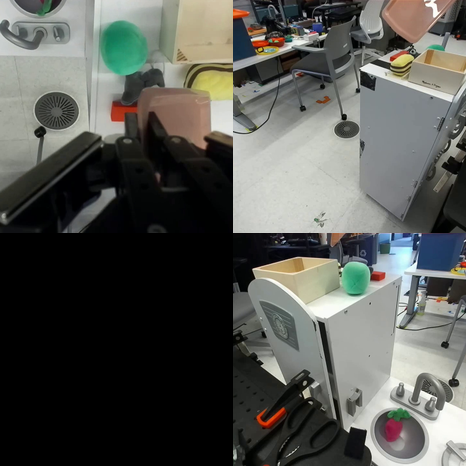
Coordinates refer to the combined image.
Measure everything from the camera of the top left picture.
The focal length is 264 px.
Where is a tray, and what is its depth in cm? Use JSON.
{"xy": [177, 108], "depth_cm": 18.3}
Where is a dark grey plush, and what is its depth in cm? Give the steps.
Location: (134, 83)
Endpoints: (123, 91), (163, 77)
Apparent span = sqrt((163 - 123)^2 + (91 - 77)^2) = 42 px
Physical span: about 6.1 cm
Distance from the camera = focal length * physical span / apparent span = 264 * 6.1 / 42 = 38.3 cm
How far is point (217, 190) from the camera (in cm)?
8.7
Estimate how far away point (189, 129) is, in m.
0.184
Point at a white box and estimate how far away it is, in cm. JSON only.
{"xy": [130, 0], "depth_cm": 34.1}
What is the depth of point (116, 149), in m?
0.125
